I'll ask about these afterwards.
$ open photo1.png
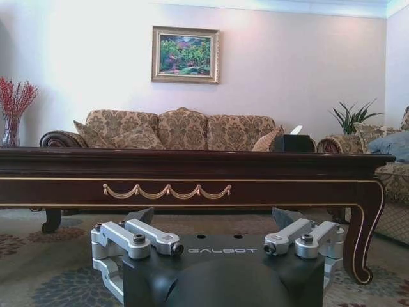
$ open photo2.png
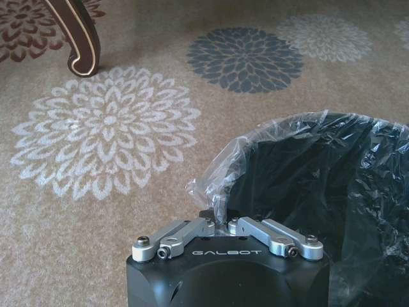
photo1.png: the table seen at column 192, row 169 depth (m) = 0.9
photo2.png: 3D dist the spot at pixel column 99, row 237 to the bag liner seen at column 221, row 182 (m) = 0.4
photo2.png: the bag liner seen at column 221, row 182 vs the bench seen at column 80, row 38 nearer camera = bag liner
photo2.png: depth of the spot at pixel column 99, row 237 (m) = 0.5
